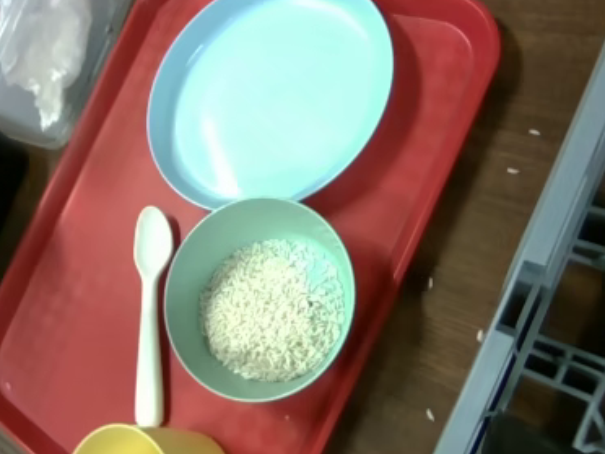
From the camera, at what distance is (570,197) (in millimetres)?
214

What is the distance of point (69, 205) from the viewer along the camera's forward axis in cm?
43.1

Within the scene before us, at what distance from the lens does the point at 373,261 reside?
33.2 cm

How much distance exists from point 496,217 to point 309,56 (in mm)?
169

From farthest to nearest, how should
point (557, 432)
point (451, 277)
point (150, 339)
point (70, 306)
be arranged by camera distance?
point (70, 306)
point (150, 339)
point (451, 277)
point (557, 432)

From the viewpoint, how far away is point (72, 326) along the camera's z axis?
0.40 m

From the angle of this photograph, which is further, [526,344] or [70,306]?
[70,306]

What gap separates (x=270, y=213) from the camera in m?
0.32

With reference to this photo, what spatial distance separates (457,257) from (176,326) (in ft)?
0.56

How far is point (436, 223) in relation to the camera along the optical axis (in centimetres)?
32.8

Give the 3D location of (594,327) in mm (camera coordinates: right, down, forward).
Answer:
(146, 51, 285)

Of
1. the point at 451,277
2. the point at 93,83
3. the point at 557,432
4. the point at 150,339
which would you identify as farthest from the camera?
the point at 93,83

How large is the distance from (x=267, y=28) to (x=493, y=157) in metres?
0.19

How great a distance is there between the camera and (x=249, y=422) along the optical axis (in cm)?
32.9

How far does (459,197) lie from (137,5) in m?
0.31

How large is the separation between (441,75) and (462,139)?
5.4 cm

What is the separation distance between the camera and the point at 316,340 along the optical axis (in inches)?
12.66

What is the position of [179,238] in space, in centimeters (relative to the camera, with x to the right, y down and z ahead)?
(-9.1, 0.8, 38.3)

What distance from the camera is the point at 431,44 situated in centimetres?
35.8

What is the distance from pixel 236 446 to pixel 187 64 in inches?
11.33

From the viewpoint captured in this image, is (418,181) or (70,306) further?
(70,306)

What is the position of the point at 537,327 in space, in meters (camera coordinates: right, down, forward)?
(0.116, 0.051, 0.280)

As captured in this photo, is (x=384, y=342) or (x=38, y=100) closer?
(x=384, y=342)
